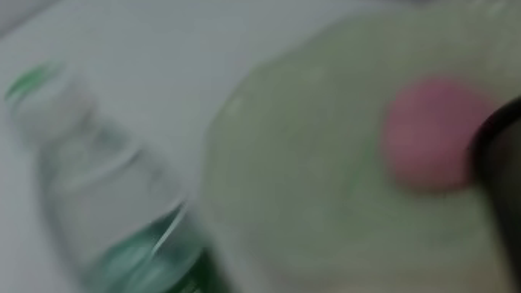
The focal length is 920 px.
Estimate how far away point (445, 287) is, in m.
0.43
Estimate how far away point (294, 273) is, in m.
0.48
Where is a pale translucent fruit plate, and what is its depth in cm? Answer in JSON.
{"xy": [297, 176], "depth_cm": 51.8}
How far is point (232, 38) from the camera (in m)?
0.73
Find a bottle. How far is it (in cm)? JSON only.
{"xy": [130, 240], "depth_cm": 36.8}
